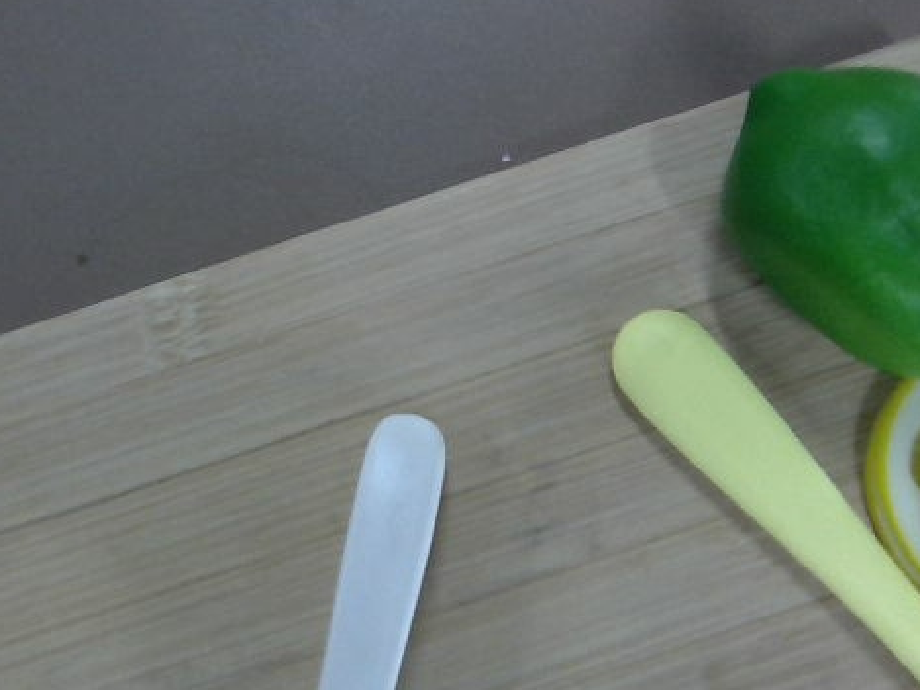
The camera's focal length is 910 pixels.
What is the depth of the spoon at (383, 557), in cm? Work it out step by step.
True span ~ 1.6 cm
Edges: (343, 549), (424, 566)
Span in pixels = sqrt((424 - 343)**2 + (566 - 549)**2) = 83 px
Depth = focal length * true span / span in pixels = 910 * 1.6 / 83 = 17.5 cm
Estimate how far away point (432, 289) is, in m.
0.202
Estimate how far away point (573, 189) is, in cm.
20.5
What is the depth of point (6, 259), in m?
0.221
